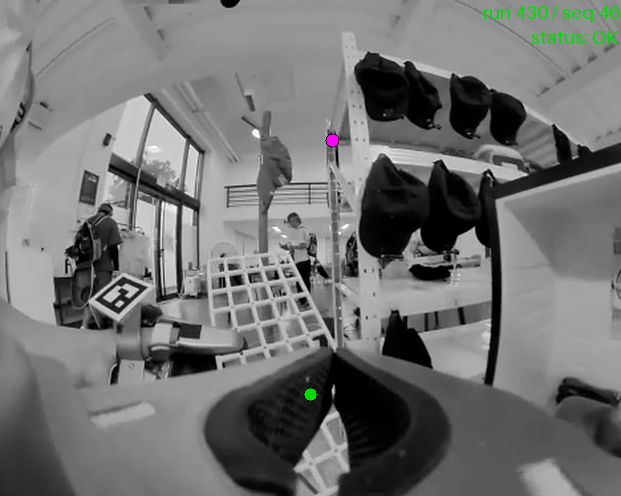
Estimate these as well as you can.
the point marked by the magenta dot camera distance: 108.5 centimetres.
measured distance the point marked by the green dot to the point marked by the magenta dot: 123.0 centimetres.
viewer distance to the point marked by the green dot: 8.5 centimetres.
